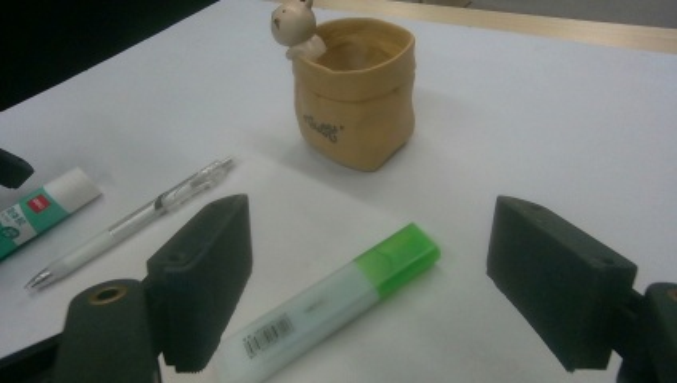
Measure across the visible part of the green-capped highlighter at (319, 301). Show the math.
Real size ~ 2.3 cm
Edge pixels: (310, 287), (337, 328)
Size in pixels = sqrt((337 - 310)**2 + (328 - 287)**2) = 49 px
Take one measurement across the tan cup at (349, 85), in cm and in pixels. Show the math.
Real size ~ 7.4 cm
Edge pixels: (294, 84), (412, 87)
Size in pixels = sqrt((412 - 294)**2 + (87 - 84)**2) = 118 px
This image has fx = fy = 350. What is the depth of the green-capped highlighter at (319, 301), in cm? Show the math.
Depth = focal length * real size / size in pixels = 350 * 2.3 / 49 = 16.4 cm
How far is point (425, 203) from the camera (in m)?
0.217
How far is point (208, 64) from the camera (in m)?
0.391
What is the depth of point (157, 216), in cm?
23.7
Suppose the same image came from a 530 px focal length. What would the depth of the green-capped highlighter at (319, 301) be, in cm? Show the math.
Depth = focal length * real size / size in pixels = 530 * 2.3 / 49 = 24.9 cm
